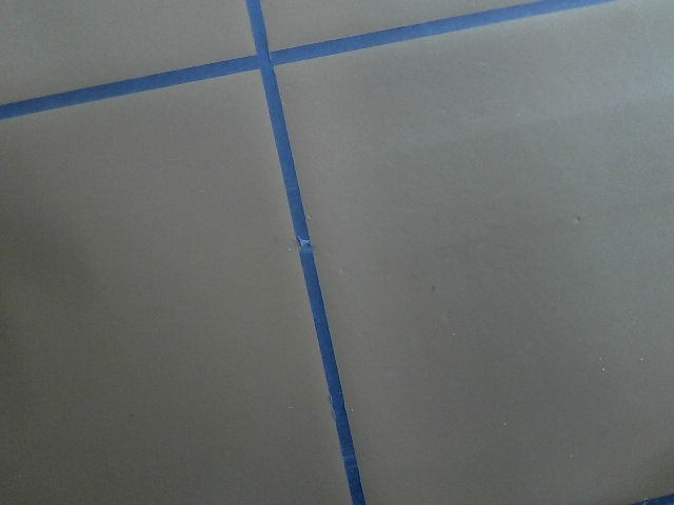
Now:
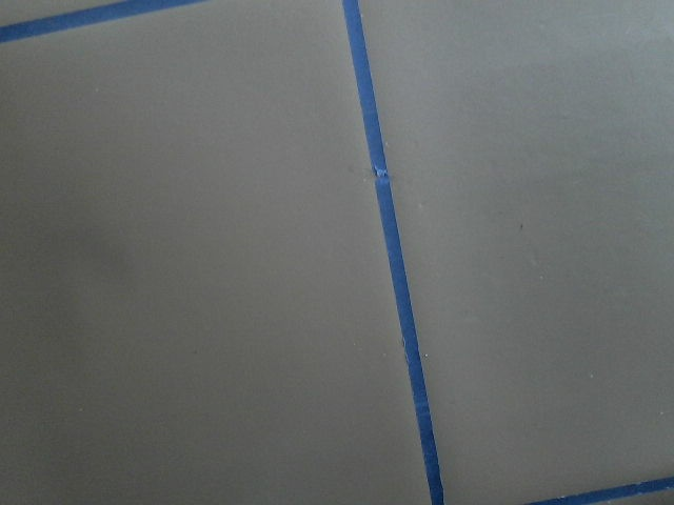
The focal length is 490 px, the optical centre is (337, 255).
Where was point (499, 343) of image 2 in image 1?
[419, 396]
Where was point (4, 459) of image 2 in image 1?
out of view
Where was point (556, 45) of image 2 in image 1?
[456, 128]
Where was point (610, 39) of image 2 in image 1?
[503, 122]
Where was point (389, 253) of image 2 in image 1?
[314, 315]
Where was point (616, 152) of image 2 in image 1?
[514, 219]
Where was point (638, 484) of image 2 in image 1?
out of view
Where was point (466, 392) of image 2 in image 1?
[390, 444]
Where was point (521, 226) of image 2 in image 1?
[434, 288]
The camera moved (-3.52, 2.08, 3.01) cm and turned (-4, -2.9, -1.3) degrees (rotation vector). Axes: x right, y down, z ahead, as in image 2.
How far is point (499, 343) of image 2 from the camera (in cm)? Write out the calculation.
Match in image 1: (419, 396)
Lens distortion: small
Corrected for the turn = (419, 396) rotated by (4, 2.9, 1.3) degrees = (440, 363)
Parallax in x = 440 - 499 = -59 px
Pixels from centre = 440 - 337 = 103 px
Depth = (focal length × move right - pixels from centre × move ahead) / parallax = (490 × (-3.52) - 103 × 3.01) / (-59) = (-1724.8 - 310.03) / (-59) = -2034.83 / (-59) = 34.5 cm
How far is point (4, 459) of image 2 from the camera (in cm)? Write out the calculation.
Match in image 1: out of view, so can't triangulate
Estimated depth ≈ 35.3 cm
